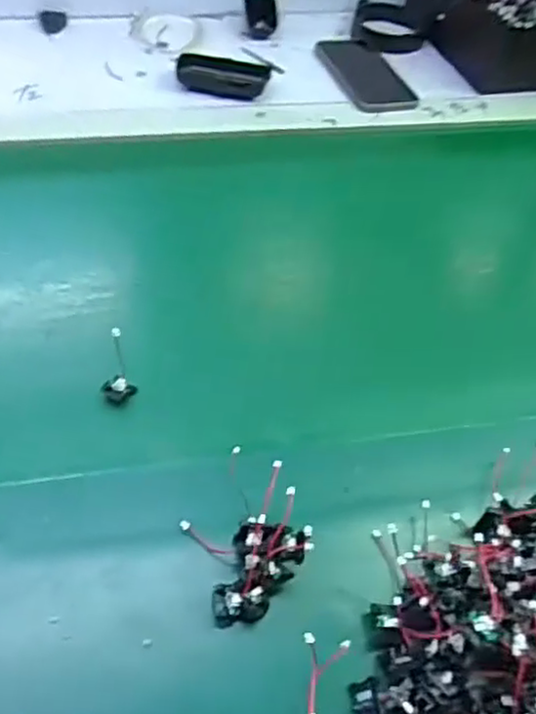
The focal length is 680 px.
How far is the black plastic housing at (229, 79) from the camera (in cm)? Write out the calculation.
Edge pixels: (175, 68), (267, 84)
Physical size across the view ≈ 11.1 cm
Size in the image = √((267 - 175)² + (84 - 68)²) = 93 px
Depth = focal length · physical size / size in the image = 680 · 11.1 / 93 = 81.2 cm
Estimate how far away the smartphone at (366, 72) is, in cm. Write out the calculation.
Edge pixels: (315, 45), (417, 104)
Physical size across the view ≈ 15.0 cm
Size in the image = √((417 - 315)² + (104 - 45)²) = 118 px
Depth = focal length · physical size / size in the image = 680 · 15.0 / 118 = 86.4 cm
